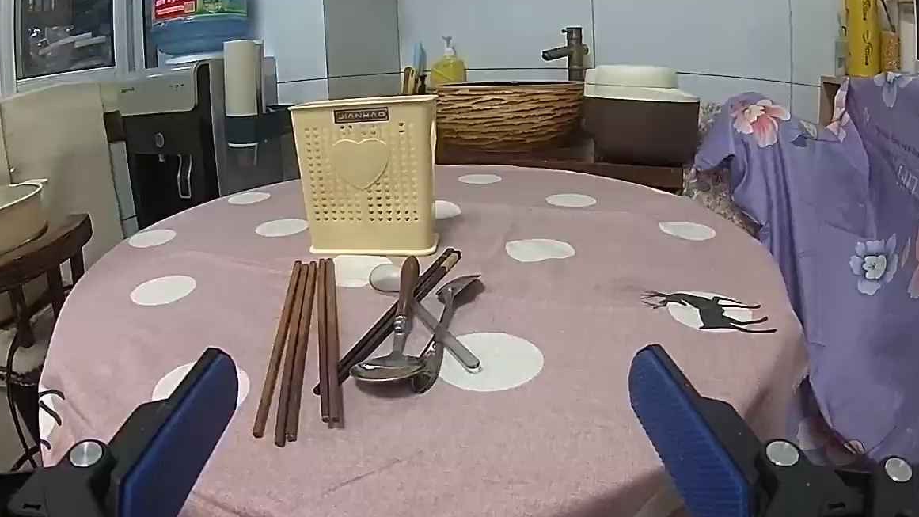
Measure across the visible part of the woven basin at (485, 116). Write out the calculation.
Real size ~ 14.2 cm
Edge pixels: (509, 82), (509, 150)
Size in the image = 150 - 82 = 68 px
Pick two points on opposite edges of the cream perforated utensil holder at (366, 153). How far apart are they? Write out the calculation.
Real size ~ 13.2 cm
Edge pixels: (301, 177), (433, 174)
Size in the image = sqrt((433 - 301)**2 + (177 - 174)**2) = 132 px
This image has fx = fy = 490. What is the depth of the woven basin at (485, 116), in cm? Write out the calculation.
Depth = focal length * real size / size in the image = 490 * 14.2 / 68 = 102.3 cm
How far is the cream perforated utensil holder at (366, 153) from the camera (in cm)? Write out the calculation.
Depth = focal length * real size / size in the image = 490 * 13.2 / 132 = 49.0 cm
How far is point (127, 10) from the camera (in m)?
1.059
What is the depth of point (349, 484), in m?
0.202
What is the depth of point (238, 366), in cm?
30.1
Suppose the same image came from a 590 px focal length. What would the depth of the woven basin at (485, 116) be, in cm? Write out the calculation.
Depth = focal length * real size / size in the image = 590 * 14.2 / 68 = 123.2 cm
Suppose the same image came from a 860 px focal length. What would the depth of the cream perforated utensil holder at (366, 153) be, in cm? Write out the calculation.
Depth = focal length * real size / size in the image = 860 * 13.2 / 132 = 86.0 cm
